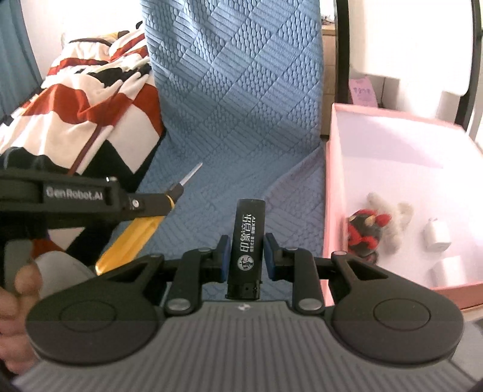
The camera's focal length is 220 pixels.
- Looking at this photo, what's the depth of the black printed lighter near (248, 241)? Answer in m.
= 0.131
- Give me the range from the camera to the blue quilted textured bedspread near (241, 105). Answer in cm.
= 43.9
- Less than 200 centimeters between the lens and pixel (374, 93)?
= yes
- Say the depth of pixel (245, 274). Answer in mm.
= 118
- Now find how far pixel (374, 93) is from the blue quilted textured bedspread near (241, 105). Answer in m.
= 1.047
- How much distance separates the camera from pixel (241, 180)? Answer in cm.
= 43.1
